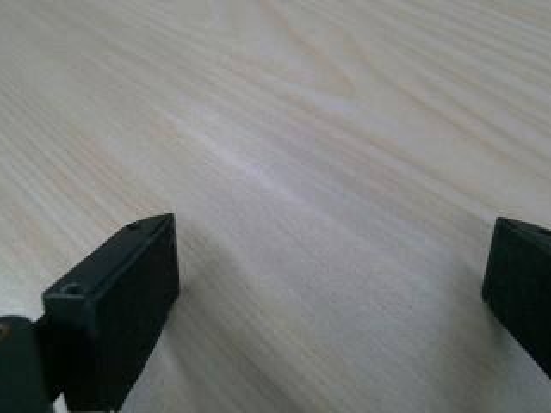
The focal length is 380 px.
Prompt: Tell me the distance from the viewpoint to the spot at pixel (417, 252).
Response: 10.6 cm

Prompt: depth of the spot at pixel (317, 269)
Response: 10.4 cm

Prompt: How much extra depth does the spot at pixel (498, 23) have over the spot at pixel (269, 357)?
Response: 5.8 cm

